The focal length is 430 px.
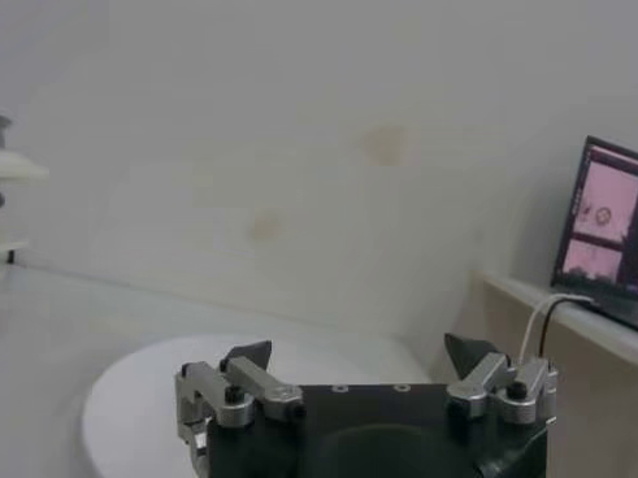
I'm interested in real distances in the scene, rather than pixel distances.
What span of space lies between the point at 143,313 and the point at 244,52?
0.413 metres

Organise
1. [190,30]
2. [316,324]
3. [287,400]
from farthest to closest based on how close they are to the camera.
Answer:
[316,324]
[190,30]
[287,400]

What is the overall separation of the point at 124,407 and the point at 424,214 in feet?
1.766

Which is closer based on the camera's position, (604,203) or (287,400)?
(287,400)

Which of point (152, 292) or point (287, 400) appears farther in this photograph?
point (152, 292)

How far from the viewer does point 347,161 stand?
704 millimetres

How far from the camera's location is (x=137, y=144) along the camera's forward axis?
26.24 inches

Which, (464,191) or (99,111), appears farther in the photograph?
(464,191)

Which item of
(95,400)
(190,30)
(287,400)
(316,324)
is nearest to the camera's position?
(287,400)

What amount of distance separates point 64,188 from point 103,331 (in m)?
0.262

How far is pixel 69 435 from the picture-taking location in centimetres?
33.8

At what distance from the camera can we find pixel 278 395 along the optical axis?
0.152 meters

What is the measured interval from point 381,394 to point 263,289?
0.567 metres

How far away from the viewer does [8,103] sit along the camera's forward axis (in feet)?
2.098

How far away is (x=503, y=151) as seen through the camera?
73.3 centimetres

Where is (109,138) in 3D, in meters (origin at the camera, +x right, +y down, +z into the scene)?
(-0.314, -0.151, 0.661)

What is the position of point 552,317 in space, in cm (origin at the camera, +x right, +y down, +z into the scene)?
(31.3, 10.5, 55.2)

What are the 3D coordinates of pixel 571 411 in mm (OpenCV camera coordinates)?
(496, 338, 804)

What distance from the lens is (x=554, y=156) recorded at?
29.35 inches

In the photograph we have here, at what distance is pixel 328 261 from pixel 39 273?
0.437 metres

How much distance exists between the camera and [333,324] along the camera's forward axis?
0.738 m

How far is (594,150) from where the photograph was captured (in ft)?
2.244

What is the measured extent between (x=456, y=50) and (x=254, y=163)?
38.2cm
